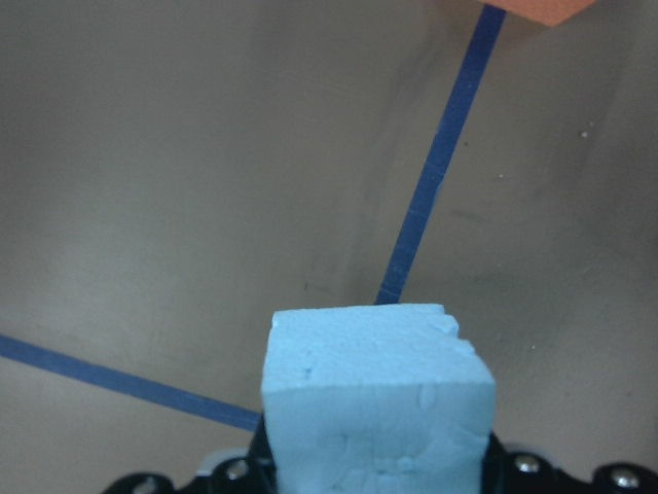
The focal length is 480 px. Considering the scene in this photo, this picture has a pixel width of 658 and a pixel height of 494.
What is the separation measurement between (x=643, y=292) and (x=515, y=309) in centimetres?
5.8

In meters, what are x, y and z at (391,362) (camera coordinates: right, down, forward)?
(0.015, 0.028, 0.116)

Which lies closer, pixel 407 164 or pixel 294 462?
pixel 294 462

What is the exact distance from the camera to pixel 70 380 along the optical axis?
213mm

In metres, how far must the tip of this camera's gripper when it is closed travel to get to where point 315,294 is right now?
0.065

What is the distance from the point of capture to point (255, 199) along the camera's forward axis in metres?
0.203

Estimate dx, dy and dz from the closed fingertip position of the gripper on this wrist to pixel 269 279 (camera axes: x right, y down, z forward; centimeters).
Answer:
(-3.8, -4.4, 4.8)

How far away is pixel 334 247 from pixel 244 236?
39mm

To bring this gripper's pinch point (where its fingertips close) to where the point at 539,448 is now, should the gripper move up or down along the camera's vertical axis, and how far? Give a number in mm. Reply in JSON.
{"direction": "down", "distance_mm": 37}

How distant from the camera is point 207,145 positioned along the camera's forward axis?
0.199 meters

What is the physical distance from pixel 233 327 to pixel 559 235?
148 millimetres

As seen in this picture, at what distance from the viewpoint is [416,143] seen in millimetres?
201

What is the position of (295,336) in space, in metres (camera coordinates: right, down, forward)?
(-0.010, 0.025, 0.133)

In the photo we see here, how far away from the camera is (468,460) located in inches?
4.32

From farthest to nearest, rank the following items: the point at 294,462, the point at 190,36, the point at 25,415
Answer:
1. the point at 25,415
2. the point at 190,36
3. the point at 294,462

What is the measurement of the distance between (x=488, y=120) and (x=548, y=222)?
0.169 ft

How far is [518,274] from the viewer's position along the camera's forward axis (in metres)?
0.211

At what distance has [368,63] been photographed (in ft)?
0.642

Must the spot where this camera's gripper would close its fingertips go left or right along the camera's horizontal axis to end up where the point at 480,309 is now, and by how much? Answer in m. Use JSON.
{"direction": "right", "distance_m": 0.055}

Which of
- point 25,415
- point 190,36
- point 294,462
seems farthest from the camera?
point 25,415

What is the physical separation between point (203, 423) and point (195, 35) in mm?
167

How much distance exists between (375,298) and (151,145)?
0.377 feet

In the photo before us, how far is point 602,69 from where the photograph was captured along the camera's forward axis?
198mm

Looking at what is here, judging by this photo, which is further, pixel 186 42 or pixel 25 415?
pixel 25 415

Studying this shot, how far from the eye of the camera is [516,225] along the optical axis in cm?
20.8

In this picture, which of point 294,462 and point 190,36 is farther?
point 190,36

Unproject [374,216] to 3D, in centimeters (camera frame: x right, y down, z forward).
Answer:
(1.9, -1.3, 20.5)
